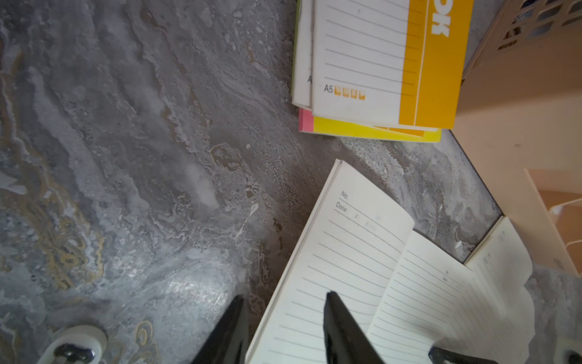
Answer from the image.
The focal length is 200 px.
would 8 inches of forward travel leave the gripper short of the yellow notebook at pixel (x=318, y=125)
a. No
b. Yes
a
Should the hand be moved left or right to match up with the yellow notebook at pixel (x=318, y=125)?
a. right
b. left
a
